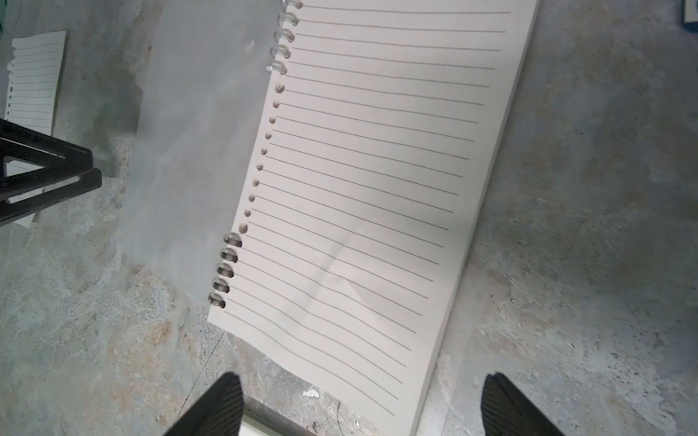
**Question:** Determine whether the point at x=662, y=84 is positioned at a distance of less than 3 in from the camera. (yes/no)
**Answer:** No.

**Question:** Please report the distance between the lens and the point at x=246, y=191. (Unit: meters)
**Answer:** About 0.223 m.

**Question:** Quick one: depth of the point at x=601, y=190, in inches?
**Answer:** About 5.2 in.

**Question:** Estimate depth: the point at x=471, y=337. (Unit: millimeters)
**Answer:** About 152 mm.

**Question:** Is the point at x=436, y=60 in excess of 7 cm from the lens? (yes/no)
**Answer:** Yes.

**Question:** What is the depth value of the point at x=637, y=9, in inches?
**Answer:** About 5.1 in.

